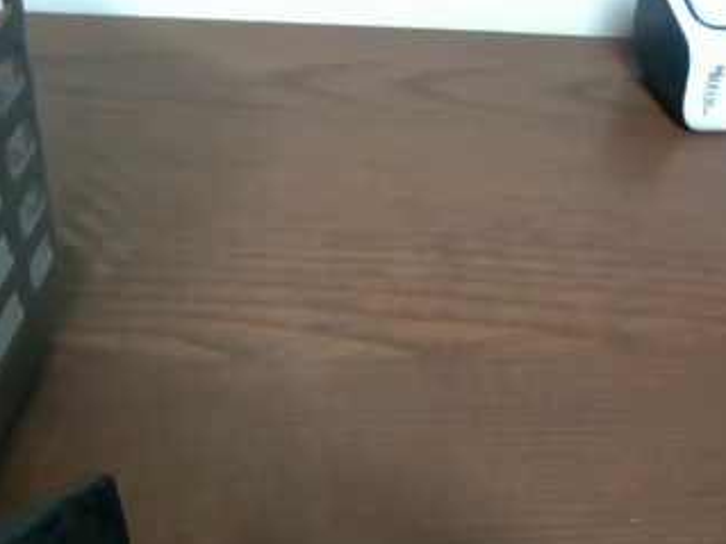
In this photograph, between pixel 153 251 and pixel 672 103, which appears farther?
pixel 672 103

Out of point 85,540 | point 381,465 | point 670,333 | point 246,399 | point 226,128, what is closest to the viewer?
point 85,540

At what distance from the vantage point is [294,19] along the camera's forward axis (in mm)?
572

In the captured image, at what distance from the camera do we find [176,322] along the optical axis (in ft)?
1.077

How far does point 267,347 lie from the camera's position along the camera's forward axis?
1.037 ft

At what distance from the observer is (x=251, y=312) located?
0.332 m

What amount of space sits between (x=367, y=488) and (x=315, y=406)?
4.2 cm

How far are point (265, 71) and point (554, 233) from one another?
9.48 inches

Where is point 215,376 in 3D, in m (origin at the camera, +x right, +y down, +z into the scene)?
(-0.057, 0.041, 0.304)

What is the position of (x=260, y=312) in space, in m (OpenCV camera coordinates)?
(-0.043, 0.018, 0.332)

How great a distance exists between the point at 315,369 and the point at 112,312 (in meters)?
0.092

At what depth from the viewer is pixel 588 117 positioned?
0.471 metres

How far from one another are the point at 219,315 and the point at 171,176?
11.4 centimetres

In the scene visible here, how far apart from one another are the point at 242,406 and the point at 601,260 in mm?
187

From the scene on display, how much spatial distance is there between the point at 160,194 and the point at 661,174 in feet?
0.927

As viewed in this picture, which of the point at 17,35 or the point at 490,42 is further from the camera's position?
the point at 490,42

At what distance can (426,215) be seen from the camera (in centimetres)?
38.7

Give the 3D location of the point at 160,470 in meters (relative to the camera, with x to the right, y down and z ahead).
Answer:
(-0.069, 0.069, 0.272)

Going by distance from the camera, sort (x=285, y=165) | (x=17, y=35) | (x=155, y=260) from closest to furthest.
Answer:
(x=17, y=35)
(x=155, y=260)
(x=285, y=165)

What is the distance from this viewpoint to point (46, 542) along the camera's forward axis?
90 mm

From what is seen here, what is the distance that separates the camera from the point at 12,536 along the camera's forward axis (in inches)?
3.33

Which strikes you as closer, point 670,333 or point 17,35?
point 17,35

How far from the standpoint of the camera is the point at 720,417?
0.931 feet
